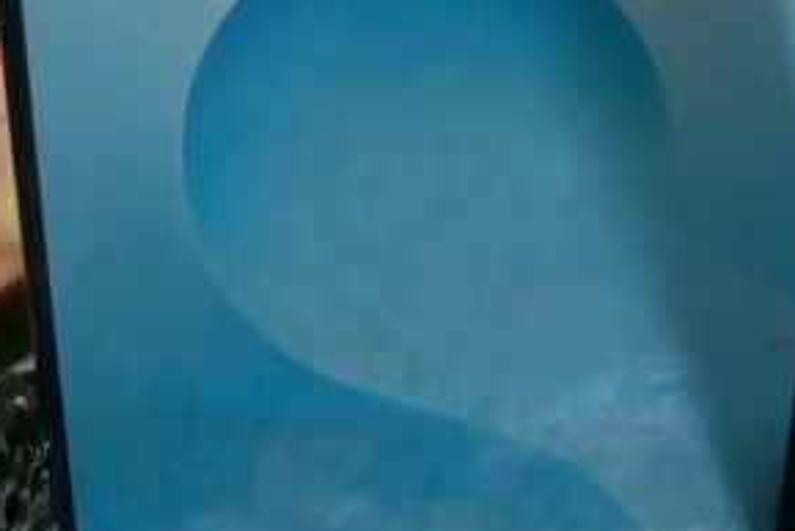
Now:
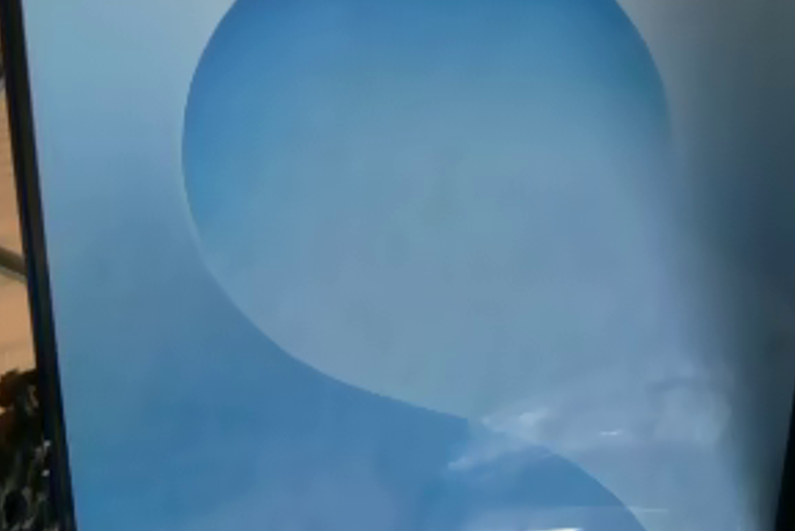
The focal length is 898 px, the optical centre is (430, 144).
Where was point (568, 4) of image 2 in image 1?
moved
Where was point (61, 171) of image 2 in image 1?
moved
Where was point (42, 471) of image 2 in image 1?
on the gripper
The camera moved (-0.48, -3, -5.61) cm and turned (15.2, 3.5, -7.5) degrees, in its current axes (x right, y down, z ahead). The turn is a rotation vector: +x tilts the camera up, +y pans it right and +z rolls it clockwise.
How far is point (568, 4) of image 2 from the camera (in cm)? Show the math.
In image 1: it moved, so can't triangulate
Estimated depth: about 7.7 cm
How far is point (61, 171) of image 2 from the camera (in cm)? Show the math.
In image 1: it moved, so can't triangulate
Estimated depth: about 7.9 cm
